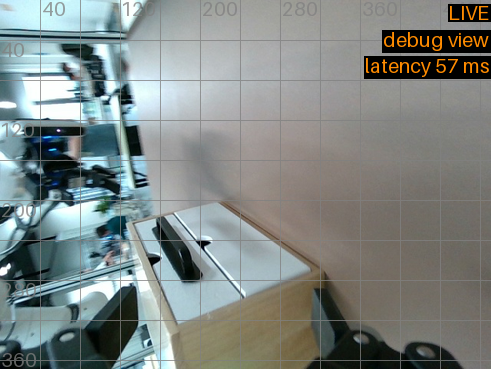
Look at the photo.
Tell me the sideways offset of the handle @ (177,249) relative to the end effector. left: 3.2 in
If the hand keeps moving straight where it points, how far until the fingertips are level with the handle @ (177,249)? 9.1 in
